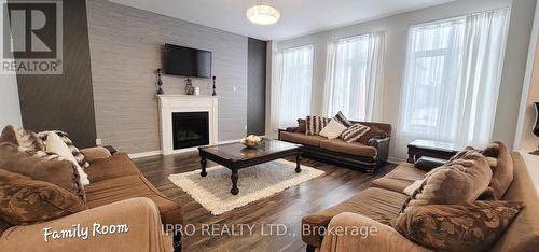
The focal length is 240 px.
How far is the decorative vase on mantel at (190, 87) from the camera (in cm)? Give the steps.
Endpoints: (190, 77), (190, 94)
True span ≈ 35.8 cm
Span in pixels = 94 - 77 = 17 px
Depth = focal length · true span / span in pixels = 240 · 35.8 / 17 = 505.4 cm
